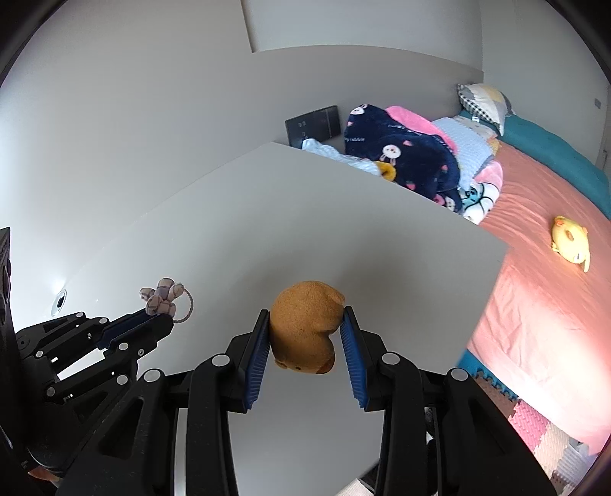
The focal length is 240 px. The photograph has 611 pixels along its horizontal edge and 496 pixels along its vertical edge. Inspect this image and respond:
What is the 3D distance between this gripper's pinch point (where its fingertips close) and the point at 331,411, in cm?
8.1

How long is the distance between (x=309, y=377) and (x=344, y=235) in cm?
15.5

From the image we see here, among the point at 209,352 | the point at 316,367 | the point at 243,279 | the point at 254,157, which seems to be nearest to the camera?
the point at 316,367

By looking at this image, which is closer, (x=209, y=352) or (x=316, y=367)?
(x=316, y=367)

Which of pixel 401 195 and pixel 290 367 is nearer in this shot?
pixel 290 367

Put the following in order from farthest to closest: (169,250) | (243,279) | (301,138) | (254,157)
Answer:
1. (301,138)
2. (254,157)
3. (169,250)
4. (243,279)

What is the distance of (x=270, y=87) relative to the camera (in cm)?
40.0

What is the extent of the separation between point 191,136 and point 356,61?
501 millimetres

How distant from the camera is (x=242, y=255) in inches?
10.26

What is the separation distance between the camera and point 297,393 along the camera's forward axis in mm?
158

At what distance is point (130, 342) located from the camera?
11.0 cm

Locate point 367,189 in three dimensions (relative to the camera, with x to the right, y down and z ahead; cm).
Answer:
(8.5, -9.5, 31.0)

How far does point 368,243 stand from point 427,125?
0.476 m

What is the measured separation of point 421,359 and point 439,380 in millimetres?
108

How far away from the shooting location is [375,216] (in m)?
0.273

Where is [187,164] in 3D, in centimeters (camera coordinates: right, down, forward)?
(-22.9, -18.0, 38.6)

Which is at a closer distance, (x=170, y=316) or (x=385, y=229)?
(x=170, y=316)

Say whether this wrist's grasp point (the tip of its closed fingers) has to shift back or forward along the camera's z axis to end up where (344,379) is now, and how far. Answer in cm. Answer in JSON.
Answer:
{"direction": "forward", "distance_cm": 3.2}

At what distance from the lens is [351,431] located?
0.435 ft

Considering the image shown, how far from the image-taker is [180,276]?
0.254m

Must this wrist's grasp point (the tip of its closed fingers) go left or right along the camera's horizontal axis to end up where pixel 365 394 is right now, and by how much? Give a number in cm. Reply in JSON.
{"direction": "right", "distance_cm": 1.8}

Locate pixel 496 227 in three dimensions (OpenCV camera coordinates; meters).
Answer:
(0.613, -0.096, 0.569)

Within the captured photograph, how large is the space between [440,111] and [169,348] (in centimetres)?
149.1

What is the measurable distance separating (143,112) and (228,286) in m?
0.343

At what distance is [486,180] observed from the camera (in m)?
0.620

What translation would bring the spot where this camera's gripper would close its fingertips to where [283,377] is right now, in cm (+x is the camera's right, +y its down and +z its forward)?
(-1.9, 5.9, 3.8)

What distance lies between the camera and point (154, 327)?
0.132m
